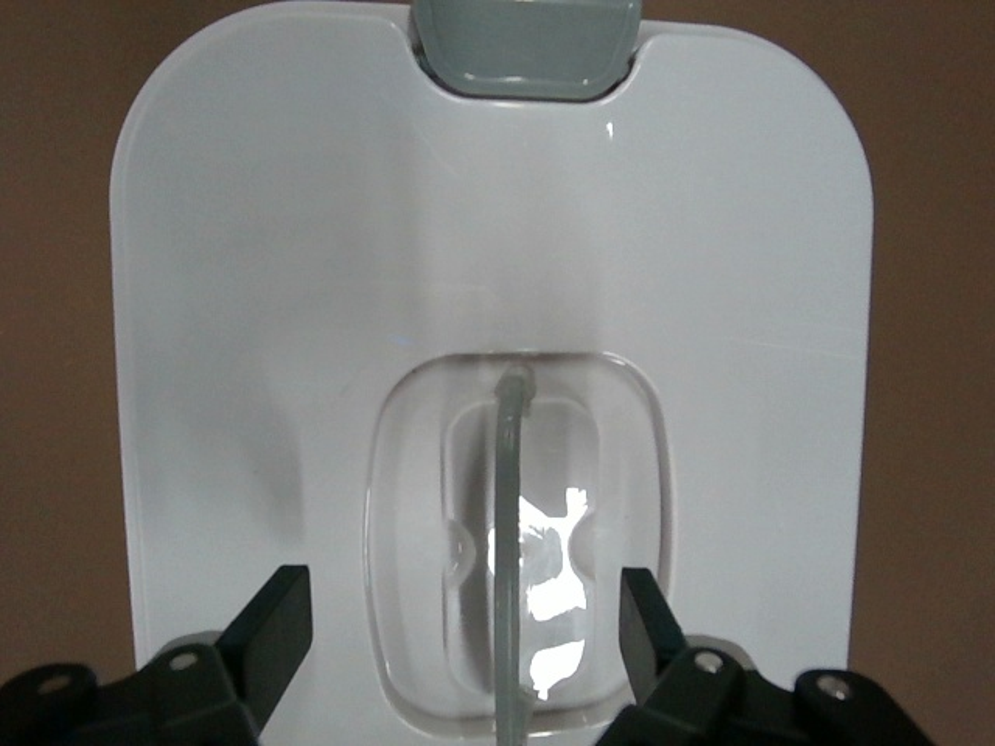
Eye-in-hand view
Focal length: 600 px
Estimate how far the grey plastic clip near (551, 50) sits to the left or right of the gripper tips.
Right: 2.4 cm.

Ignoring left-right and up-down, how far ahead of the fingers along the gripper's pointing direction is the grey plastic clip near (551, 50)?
1.5 cm.

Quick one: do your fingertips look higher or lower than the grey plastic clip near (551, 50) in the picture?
Lower.

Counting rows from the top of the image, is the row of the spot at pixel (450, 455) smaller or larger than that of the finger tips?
Smaller.

